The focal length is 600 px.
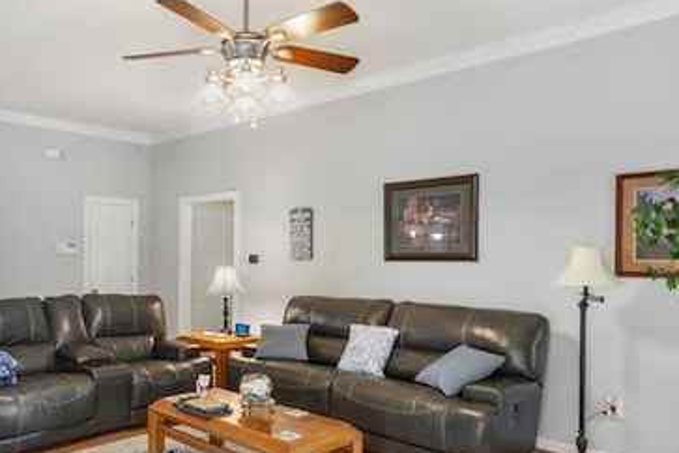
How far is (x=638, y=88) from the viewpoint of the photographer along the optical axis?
4.13 meters

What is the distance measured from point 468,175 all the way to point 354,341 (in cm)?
153

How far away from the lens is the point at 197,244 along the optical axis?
23.1 feet

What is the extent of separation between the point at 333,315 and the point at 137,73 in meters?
2.58

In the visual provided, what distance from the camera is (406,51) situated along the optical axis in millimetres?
4656

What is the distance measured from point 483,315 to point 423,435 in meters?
1.03

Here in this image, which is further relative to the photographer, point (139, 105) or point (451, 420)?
point (139, 105)

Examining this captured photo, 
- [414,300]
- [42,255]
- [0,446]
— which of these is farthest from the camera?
[42,255]

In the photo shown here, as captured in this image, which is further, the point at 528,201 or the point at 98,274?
the point at 98,274

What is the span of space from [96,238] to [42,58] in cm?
280

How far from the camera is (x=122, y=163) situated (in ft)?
23.0

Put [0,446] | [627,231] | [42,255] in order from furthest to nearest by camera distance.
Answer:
[42,255], [627,231], [0,446]

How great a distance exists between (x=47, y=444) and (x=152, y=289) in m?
3.58

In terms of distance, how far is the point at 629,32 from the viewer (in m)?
4.17

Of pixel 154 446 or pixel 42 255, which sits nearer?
pixel 154 446

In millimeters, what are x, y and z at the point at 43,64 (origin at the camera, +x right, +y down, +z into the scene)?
(-2326, -1281, 4460)

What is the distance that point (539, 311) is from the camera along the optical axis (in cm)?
441

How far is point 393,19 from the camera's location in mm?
4011

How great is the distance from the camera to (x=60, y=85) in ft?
16.5

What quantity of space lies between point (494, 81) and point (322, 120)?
162 centimetres

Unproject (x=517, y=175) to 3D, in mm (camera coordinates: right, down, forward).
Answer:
(1226, -354, 4575)

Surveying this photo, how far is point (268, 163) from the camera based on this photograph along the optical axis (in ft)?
20.1

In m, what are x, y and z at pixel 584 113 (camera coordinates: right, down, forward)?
(1.56, -0.73, 4.31)
